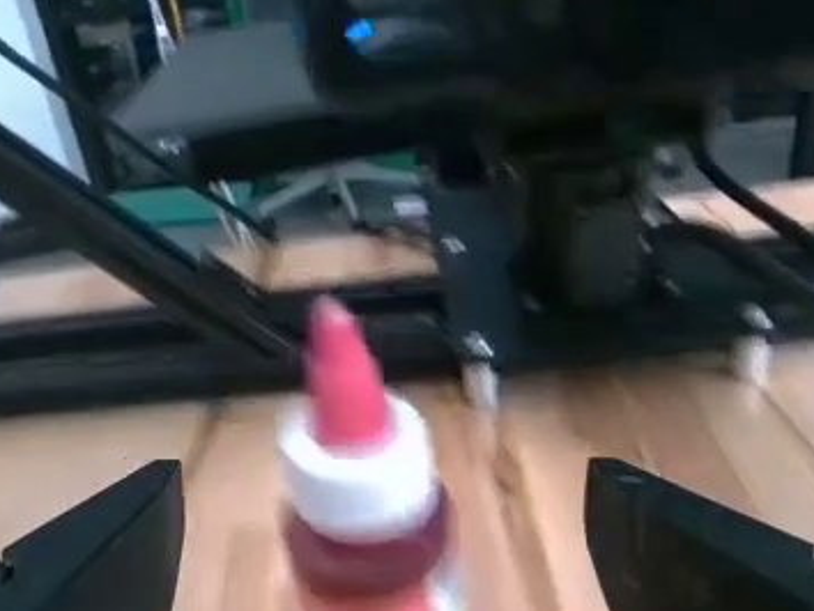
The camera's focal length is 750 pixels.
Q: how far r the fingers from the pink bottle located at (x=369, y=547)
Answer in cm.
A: 3.1
